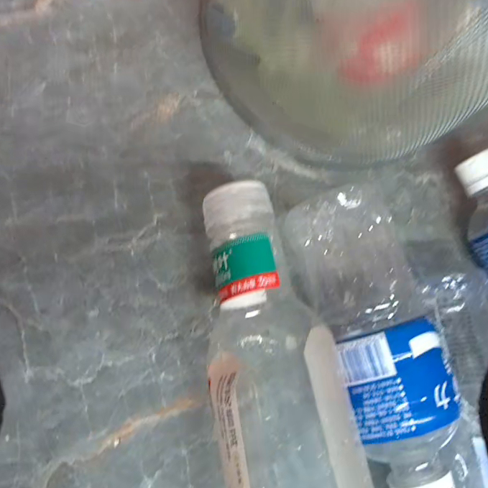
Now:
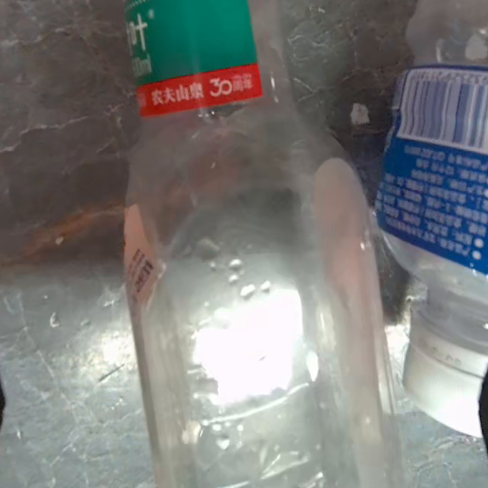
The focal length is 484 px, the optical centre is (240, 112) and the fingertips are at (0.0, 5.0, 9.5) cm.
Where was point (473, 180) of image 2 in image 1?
[394, 391]
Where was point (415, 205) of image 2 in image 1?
[374, 420]
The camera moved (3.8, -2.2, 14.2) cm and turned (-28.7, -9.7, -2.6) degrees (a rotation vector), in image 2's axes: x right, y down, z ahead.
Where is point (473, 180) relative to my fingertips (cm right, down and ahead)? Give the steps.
Match in image 1: (394, 391)
Lens distortion: small, but non-square pixels can throw off triangulation
Depth ≈ 11.8 cm
Right of the camera = (x - centre x) × depth / focal length = (473 - 240) × 11.8 / 484 = 5.7 cm
Down from the camera = (y - centre y) × depth / focal length = (180 - 112) × 11.8 / 484 = 1.7 cm
From the fingertips = (right, down, depth) - fingertips = (5.7, 1.7, 11.8) - (0.0, 5.0, 9.5) = (5.7, -3.3, 2.3) cm
Between the fingers? no
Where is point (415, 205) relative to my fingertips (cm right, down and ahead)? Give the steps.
Match in image 1: (374, 420)
Lens distortion: small, but non-square pixels can throw off triangulation
Depth ≈ 12.6 cm
Right of the camera = (x - centre x) × depth / focal length = (415 - 240) × 12.6 / 484 = 4.6 cm
Down from the camera = (y - centre y) × depth / focal length = (205 - 112) × 12.6 / 484 = 2.4 cm
From the fingertips = (right, down, depth) - fingertips = (4.6, 2.4, 12.6) - (0.0, 5.0, 9.5) = (4.6, -2.6, 3.1) cm
Between the fingers? no
